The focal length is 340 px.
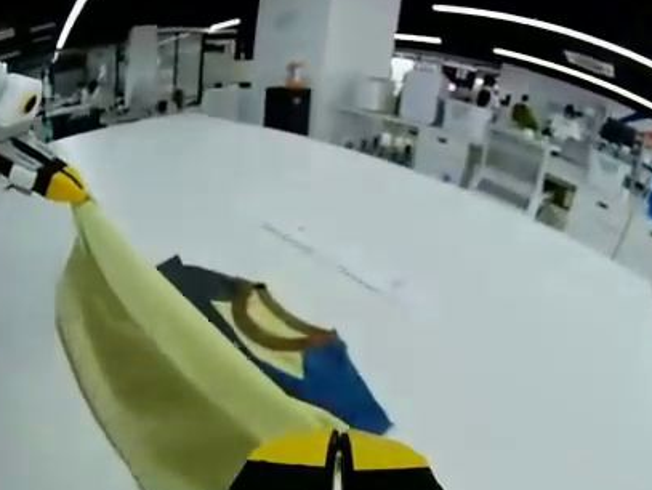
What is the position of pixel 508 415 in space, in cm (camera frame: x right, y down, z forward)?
(18.2, 16.6, 27.0)

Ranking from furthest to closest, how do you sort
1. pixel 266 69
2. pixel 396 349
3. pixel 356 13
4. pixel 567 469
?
pixel 266 69, pixel 356 13, pixel 396 349, pixel 567 469

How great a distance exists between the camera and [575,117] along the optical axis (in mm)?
4372

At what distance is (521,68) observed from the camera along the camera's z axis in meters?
4.944

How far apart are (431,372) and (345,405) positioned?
105 mm

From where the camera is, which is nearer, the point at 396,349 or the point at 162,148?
the point at 396,349

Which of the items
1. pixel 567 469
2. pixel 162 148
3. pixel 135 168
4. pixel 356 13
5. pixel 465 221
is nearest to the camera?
pixel 567 469

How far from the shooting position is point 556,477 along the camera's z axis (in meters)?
0.200

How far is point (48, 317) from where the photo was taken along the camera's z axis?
12.28 inches

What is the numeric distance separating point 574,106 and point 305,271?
20.899 feet

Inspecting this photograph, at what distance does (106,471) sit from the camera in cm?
17.9

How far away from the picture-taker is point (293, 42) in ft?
9.010

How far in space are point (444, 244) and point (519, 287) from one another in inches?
6.35

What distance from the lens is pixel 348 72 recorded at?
2828 mm

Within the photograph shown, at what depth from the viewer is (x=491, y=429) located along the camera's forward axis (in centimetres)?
25.6

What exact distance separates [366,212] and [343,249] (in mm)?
169

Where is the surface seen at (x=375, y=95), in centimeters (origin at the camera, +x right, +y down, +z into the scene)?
(38.7, -118.7, 247.8)

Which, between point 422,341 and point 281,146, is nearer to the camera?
point 422,341

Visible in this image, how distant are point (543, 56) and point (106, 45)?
746.3 centimetres

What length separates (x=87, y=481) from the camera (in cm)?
16.6

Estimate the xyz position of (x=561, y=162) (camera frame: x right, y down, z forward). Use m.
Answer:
(1.897, -0.708, 2.219)

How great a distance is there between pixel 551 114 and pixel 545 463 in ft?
21.161

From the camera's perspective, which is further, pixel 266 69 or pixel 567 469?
pixel 266 69
